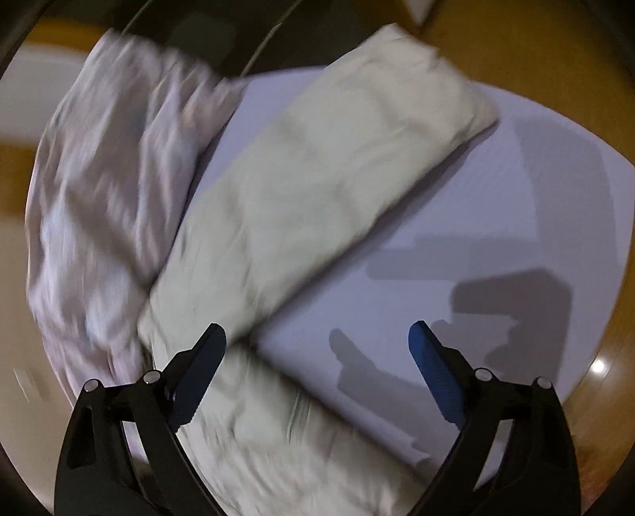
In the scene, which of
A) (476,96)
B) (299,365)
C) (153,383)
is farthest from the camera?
(299,365)

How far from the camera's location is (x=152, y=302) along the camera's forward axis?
1.107 ft

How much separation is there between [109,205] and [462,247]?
446 mm

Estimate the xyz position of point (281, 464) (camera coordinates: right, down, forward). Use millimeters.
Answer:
(-29, 176, 152)

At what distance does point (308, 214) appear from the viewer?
16.0 centimetres

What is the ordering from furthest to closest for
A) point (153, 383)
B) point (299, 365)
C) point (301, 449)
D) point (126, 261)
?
1. point (126, 261)
2. point (299, 365)
3. point (301, 449)
4. point (153, 383)

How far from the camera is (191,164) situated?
30.5 centimetres

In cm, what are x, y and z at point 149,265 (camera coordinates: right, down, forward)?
(-29.5, 1.2, 35.9)

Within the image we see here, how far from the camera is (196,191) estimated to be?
301mm

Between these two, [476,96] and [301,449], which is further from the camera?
[301,449]

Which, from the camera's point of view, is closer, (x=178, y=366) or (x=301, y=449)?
(x=178, y=366)

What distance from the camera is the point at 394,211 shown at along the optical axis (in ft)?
0.501

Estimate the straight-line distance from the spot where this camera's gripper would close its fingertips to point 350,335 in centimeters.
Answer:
4.2

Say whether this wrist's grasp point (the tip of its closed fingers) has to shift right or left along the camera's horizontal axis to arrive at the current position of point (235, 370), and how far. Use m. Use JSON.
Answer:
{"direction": "left", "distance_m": 0.064}

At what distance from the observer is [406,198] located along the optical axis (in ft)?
0.487

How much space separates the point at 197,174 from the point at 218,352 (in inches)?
11.31

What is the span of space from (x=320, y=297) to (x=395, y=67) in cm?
17.6

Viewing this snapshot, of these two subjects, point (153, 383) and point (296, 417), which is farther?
point (296, 417)

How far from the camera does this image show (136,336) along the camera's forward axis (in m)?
0.385

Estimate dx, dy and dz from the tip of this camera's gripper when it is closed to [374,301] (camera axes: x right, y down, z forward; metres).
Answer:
(0.037, -0.008, 0.027)

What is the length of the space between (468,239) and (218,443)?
12.13 inches

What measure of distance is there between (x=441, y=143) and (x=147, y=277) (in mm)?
467

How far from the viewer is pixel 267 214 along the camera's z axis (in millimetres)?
176

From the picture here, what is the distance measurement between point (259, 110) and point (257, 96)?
0.113 feet

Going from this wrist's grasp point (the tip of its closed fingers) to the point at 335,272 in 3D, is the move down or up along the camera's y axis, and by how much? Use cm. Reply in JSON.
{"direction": "up", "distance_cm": 2.7}

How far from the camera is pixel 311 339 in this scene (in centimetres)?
17.7

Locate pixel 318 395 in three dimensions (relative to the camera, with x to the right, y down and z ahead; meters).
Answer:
(0.003, 0.106, 0.168)
